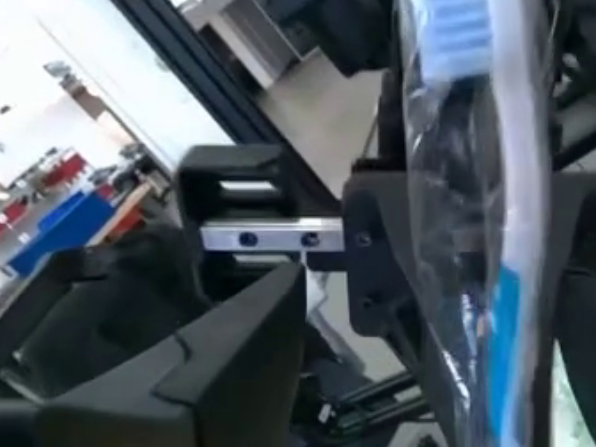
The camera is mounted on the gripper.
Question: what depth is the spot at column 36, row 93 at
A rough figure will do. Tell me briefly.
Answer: The camera sees the spot at column 36, row 93 at a depth of 445 cm.

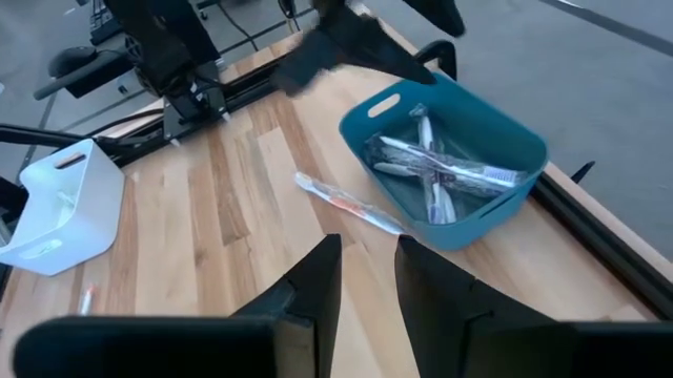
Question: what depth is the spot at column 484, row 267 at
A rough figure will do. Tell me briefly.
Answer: The camera sees the spot at column 484, row 267 at a depth of 34 cm.

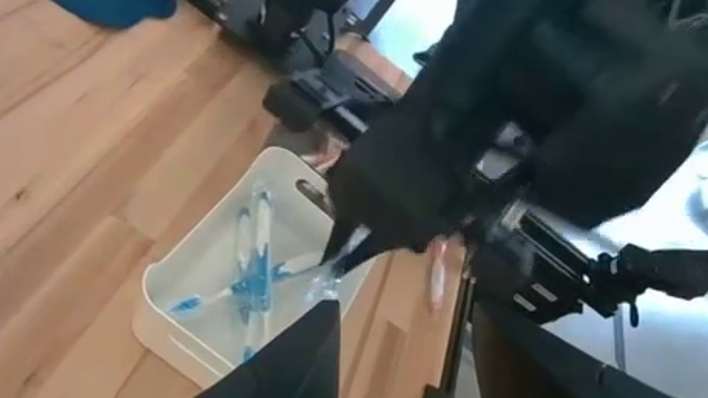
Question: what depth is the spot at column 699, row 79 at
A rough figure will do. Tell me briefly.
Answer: The camera sees the spot at column 699, row 79 at a depth of 17 cm.

